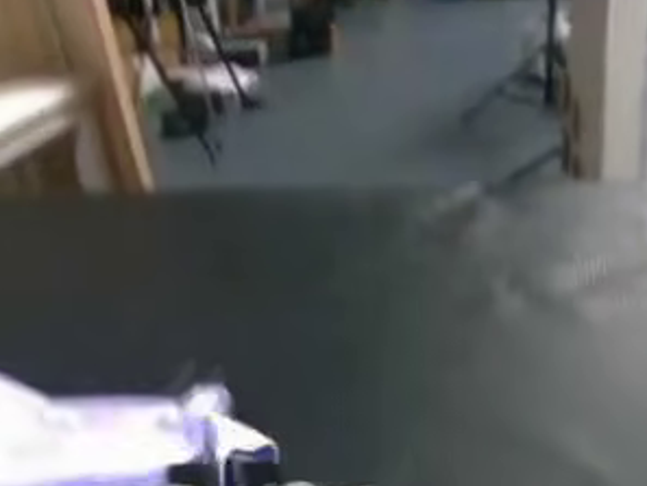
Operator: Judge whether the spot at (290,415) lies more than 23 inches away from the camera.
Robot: no
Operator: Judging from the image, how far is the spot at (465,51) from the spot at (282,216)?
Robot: 172.9 inches
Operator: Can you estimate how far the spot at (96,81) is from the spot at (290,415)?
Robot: 40.4 inches
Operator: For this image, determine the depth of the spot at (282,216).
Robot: 20.0 inches
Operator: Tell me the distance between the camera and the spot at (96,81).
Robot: 47.2 inches
